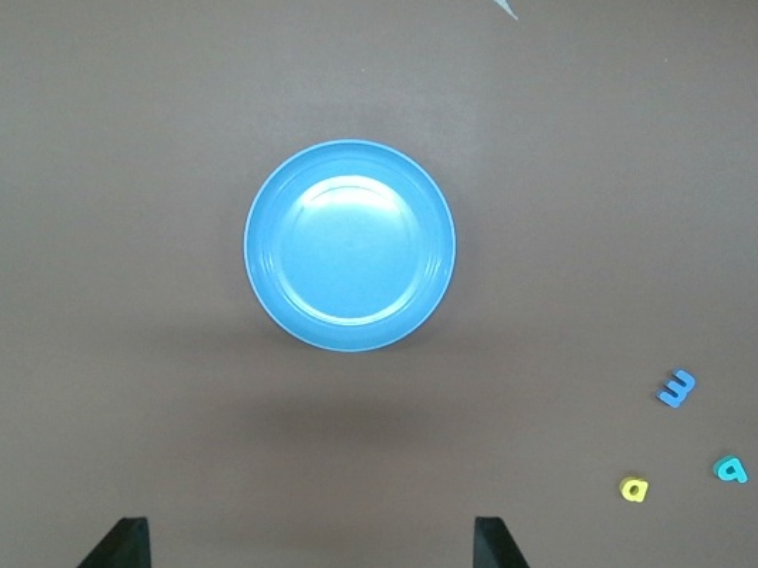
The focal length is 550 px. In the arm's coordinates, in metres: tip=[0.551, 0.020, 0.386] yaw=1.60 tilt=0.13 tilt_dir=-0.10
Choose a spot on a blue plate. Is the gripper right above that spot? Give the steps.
Blue plate: pixel (348, 244)
Where the gripper would land: (343, 302)
Error right in the picture ≈ 0.006 m
Error up in the picture ≈ 0.055 m
Picture right, in the arm's axes = (cos(yaw), sin(yaw)) = (cos(1.60), sin(1.60)) = (-0.029, 1.000)
Picture up, in the arm's axes = (-sin(yaw), cos(yaw)) = (-1.000, -0.029)
Move = error right * picture right + error up * picture up = 0.006 * (-0.029, 1.000) + 0.055 * (-1.000, -0.029) = (-0.055, 0.004) m
Target = tip + move = (0.551, 0.020) + (-0.055, 0.004) = (0.496, 0.024) m
Length of the move = sqrt((-0.055)^2 + 0.004^2) = 0.055 m
Lined up (within 0.02 m)? 0.055 >= 0.02, so no
